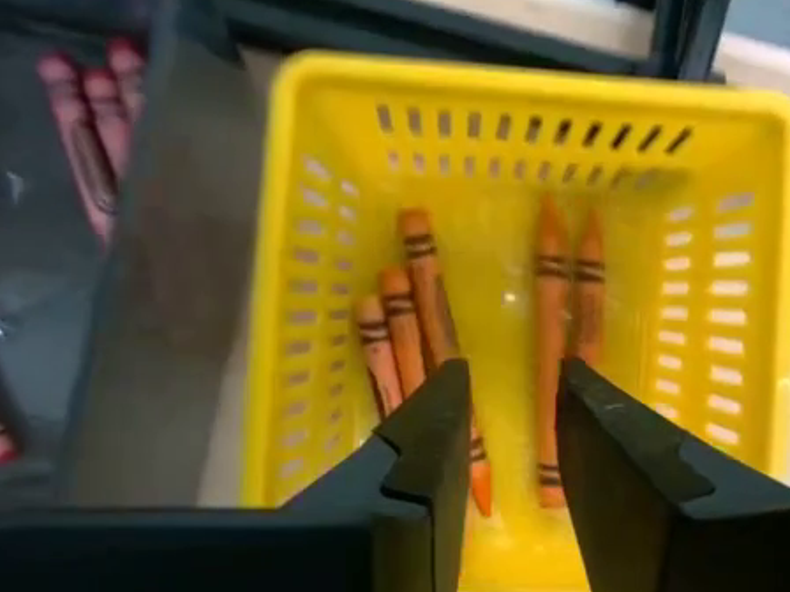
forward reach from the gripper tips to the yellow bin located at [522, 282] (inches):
2.6
